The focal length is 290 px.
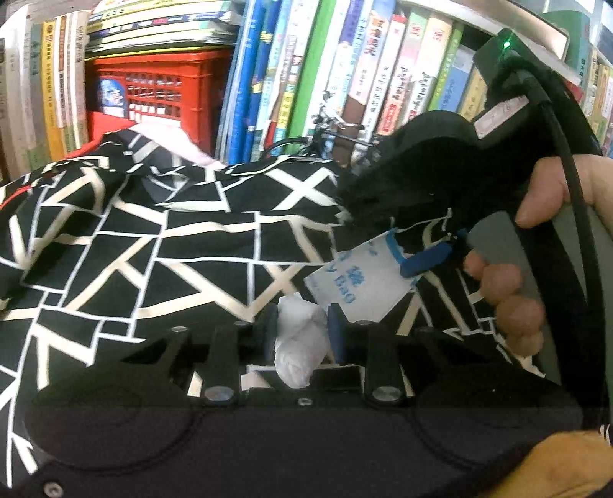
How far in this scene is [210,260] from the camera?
0.22 metres

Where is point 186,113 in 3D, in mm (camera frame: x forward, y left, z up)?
(282, 134, 145)

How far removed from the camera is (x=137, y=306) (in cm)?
18.0

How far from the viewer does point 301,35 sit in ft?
0.75

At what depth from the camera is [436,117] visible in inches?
4.44

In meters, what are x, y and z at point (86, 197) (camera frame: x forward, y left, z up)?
(0.203, 0.199, 0.041)

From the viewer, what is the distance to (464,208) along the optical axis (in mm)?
135

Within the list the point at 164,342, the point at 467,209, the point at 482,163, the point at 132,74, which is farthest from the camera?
the point at 132,74

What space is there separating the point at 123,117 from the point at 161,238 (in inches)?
9.41

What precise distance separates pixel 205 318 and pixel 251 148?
206 mm

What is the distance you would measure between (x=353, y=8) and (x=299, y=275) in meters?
0.26

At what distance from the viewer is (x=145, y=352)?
74 mm

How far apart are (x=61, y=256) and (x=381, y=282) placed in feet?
0.95

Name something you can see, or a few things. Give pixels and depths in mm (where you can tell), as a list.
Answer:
- crumpled white tissue wad (299, 341)
- red crate (161, 88): 275 mm

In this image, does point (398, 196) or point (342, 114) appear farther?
point (342, 114)

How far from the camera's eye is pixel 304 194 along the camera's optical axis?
27.5 cm

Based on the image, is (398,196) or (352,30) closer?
(398,196)

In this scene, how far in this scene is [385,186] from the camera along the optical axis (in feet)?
0.49
